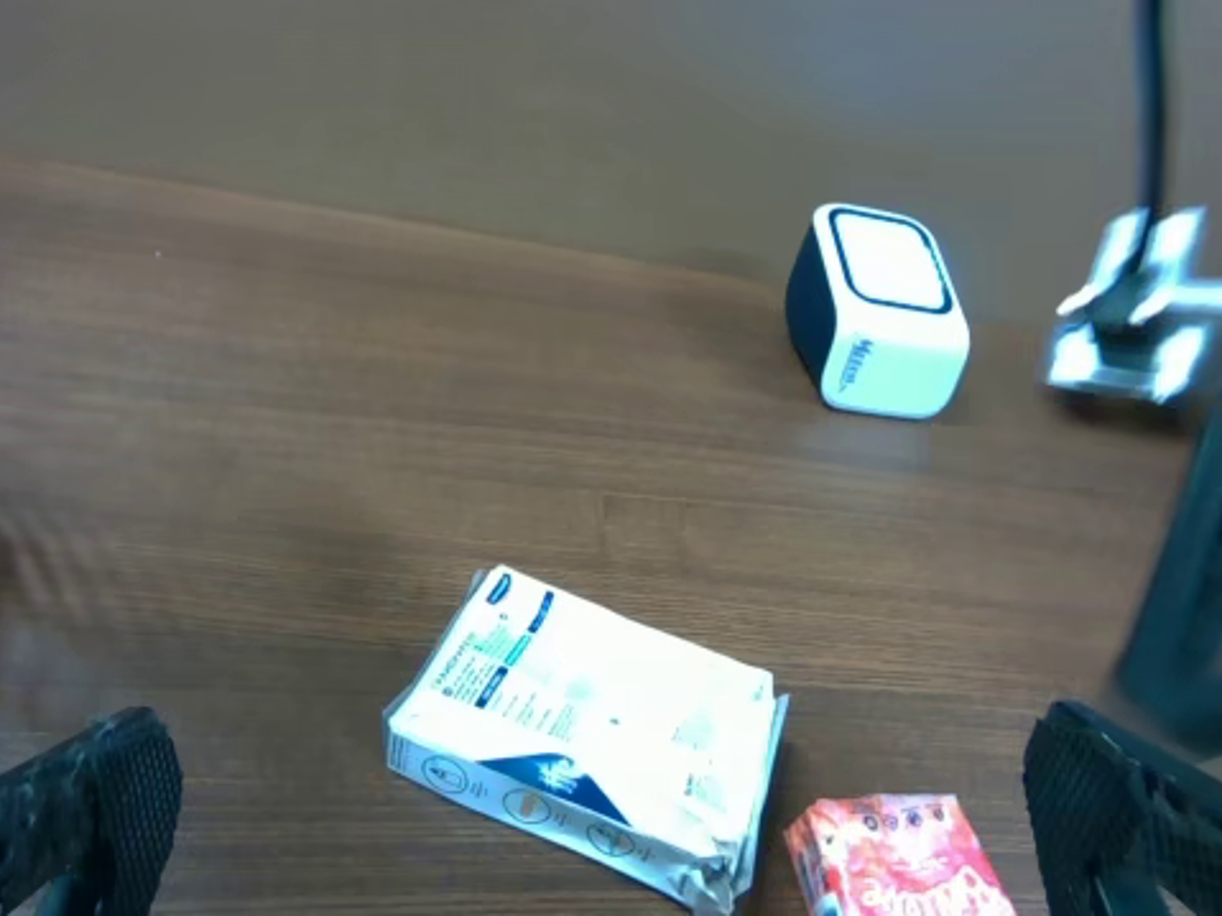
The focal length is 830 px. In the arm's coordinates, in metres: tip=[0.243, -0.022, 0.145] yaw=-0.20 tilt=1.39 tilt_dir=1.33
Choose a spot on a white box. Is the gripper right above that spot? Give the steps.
White box: at (590, 728)
Where the gripper would land: below the image
Gap right in the image ≈ 0.026 m
Gap up in the image ≈ 0.099 m
Image right, in the arm's axes = (cos(yaw), sin(yaw)) = (cos(-0.20), sin(-0.20)) = (0.980, -0.199)
Image up, in the arm's axes = (-sin(yaw), cos(yaw)) = (0.199, 0.980)
Move = gap right · image right + gap up · image up = 0.026 · (0.980, -0.199) + 0.099 · (0.199, 0.980) = (0.045, 0.092) m
Target = tip + move = (0.243, -0.022) + (0.045, 0.092) = (0.288, 0.070) m
Distance to move = √(0.045² + 0.092²) = 0.102 m
Lined up (within 0.02 m)? 0.102 ≥ 0.02, so no
